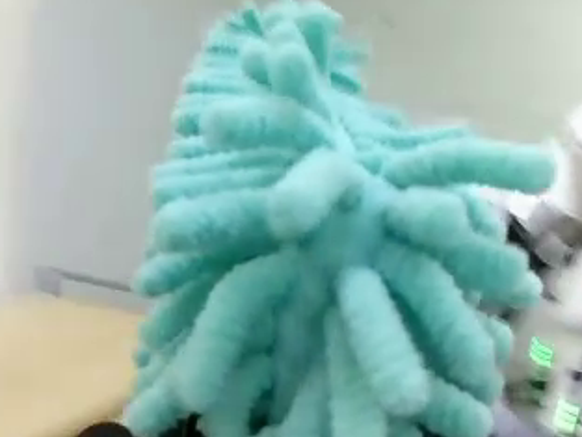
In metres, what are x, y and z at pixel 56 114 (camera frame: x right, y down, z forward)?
(-0.740, -0.323, 2.012)

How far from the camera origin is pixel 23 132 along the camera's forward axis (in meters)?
1.86

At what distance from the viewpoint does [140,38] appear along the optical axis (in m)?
2.44

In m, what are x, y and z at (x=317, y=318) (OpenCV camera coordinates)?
(0.004, 0.015, 0.098)

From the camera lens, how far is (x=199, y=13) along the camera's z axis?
2928mm

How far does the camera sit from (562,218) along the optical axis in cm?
71.2

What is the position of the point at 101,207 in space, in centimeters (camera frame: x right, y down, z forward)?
(-67.6, -3.4, 232.7)

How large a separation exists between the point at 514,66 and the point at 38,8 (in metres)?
2.31

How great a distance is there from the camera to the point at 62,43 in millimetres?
1979

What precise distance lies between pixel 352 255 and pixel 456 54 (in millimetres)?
3349

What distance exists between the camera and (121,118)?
2.40 metres

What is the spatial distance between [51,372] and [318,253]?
38.5cm

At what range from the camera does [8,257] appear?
1.91 meters

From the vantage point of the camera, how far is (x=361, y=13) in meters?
3.36

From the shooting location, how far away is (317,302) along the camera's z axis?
9.8 centimetres
